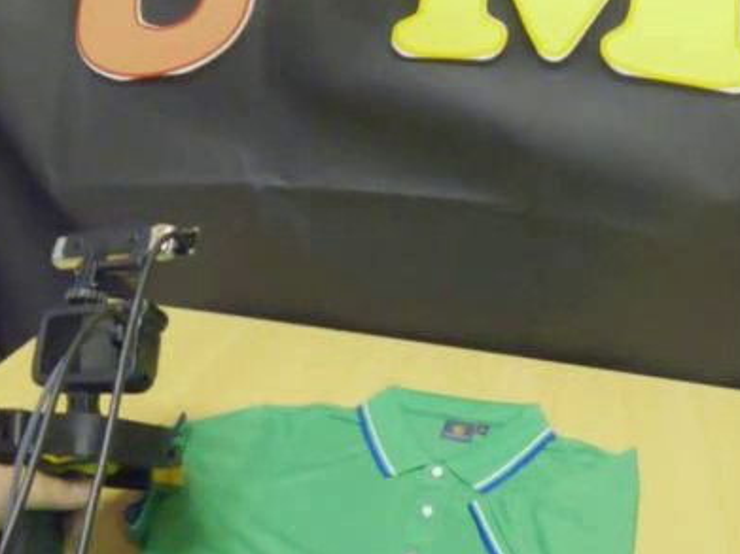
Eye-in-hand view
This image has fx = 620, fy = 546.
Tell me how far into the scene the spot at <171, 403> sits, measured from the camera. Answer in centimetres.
Maybe 59.1 cm.

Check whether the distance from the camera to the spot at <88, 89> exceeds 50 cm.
Yep

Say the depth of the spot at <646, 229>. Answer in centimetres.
Somewhere near 56.3 cm.

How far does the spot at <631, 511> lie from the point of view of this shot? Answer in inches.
Looks like 16.3 in.

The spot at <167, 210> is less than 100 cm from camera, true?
Yep

